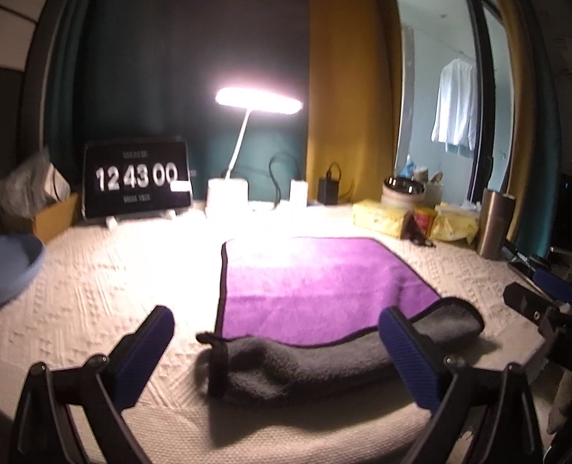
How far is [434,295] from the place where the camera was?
0.295 metres

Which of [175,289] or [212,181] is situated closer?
[175,289]

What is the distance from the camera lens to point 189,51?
0.441 meters

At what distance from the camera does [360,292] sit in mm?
300

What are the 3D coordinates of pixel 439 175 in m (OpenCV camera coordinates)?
(0.468, -0.175, 0.635)

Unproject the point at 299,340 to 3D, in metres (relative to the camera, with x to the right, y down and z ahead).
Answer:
(0.014, 0.100, 0.215)

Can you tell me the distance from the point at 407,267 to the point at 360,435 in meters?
0.306

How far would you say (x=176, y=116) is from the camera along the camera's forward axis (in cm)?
50.8

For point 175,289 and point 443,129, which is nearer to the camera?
point 175,289

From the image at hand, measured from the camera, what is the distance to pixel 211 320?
0.231 m

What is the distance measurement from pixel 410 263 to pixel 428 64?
2.584m

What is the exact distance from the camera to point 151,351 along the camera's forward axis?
0.081 meters

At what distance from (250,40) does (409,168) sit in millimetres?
556

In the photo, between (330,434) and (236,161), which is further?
(236,161)

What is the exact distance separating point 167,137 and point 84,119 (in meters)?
0.243

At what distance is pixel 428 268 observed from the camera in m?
0.384

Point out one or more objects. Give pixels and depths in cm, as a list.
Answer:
- grey roll (309, 366): 16.4 cm
- purple towel (316, 284): 31.1 cm
- tablet clock (137, 182): 46.0 cm
- lit desk lamp (256, 103): 41.0 cm

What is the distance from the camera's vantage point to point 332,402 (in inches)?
6.11
